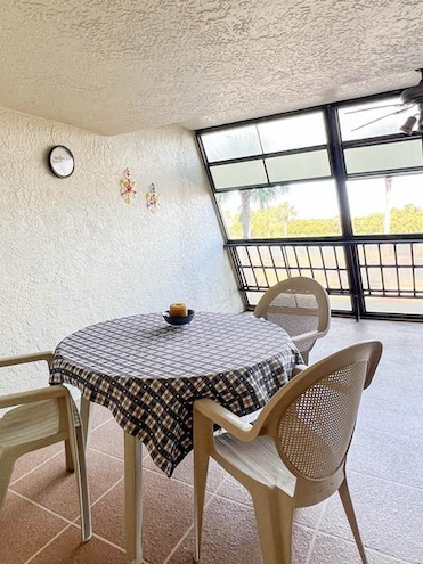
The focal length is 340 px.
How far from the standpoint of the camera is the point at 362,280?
14.5 feet

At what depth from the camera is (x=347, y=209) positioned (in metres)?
4.05

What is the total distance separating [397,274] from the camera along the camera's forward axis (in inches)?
172

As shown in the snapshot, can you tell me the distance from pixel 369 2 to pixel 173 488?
2544mm

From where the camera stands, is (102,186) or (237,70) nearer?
(237,70)

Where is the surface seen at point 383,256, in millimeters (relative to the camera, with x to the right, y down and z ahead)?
(2011, -375, 4312)

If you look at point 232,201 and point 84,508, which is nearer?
point 84,508

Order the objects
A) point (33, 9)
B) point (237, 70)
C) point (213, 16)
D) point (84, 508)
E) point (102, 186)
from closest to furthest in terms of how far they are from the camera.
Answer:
point (33, 9) < point (213, 16) < point (84, 508) < point (237, 70) < point (102, 186)

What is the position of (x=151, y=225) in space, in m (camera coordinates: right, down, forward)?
(-0.65, -0.63, 3.47)

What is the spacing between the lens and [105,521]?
176 cm

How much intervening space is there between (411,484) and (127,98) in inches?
105

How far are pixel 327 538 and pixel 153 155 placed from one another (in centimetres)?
320

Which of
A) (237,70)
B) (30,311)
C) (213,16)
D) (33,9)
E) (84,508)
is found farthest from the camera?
(30,311)

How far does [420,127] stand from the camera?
2895 millimetres

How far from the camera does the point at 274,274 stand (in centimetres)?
497

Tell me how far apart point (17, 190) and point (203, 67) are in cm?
151

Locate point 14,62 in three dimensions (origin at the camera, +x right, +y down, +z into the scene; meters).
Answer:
(-1.02, -1.13, 1.48)

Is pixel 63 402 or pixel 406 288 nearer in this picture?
pixel 63 402

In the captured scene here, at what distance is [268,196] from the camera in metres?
4.42

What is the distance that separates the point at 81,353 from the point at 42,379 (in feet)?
4.14

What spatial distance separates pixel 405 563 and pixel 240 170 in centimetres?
374

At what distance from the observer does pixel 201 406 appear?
1.34 meters

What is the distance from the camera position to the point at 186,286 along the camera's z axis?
4.04 m
